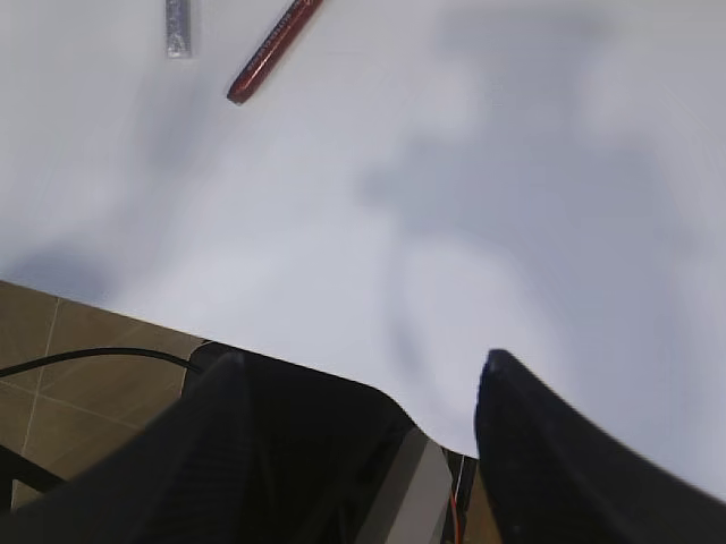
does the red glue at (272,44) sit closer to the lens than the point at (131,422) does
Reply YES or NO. YES
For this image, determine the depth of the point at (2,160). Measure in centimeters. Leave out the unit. 42.6
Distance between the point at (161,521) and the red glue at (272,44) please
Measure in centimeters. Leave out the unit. 34.8
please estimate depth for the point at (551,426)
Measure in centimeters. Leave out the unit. 8.6
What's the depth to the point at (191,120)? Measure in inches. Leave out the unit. 15.5
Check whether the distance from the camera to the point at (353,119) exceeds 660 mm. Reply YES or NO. NO
